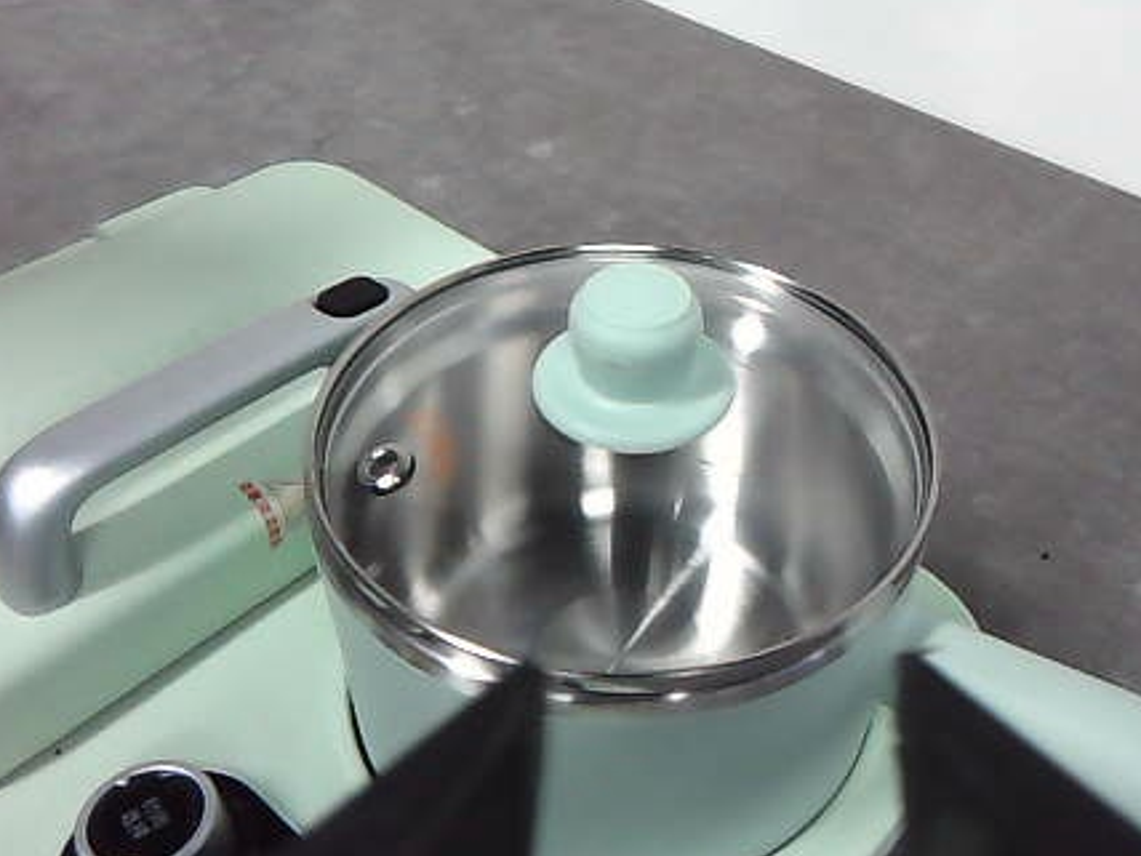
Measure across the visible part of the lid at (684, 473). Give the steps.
Physical size ≈ 15.4 cm
Edge pixels: (313, 473), (934, 473)
Size in the image = 934 − 313 = 621 px
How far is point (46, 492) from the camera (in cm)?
30.5
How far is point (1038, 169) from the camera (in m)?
0.73
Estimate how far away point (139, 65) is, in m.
0.74
